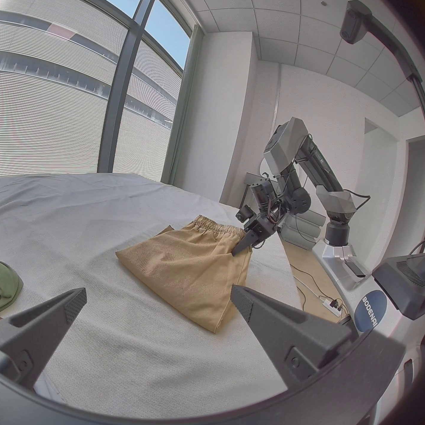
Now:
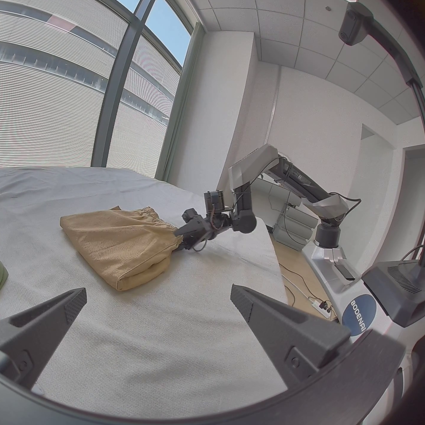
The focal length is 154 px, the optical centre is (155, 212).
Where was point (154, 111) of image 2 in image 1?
[157, 115]
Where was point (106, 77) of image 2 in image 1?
[108, 83]
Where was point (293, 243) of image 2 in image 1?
[304, 241]
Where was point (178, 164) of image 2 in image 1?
[183, 167]
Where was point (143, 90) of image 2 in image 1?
[145, 95]
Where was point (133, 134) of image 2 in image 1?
[138, 139]
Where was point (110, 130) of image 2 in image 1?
[115, 136]
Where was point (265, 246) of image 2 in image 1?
[274, 246]
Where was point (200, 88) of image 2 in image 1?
[202, 90]
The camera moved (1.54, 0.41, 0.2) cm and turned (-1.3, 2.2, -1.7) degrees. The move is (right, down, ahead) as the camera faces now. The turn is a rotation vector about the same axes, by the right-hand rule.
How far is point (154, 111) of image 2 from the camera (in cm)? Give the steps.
Same point in image 1: (157, 115)
Lens distortion: too large to triangulate
Depth ≈ 167.7 cm
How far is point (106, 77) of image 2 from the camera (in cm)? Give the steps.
Same point in image 1: (108, 83)
Lens distortion: too large to triangulate
Depth ≈ 111.7 cm
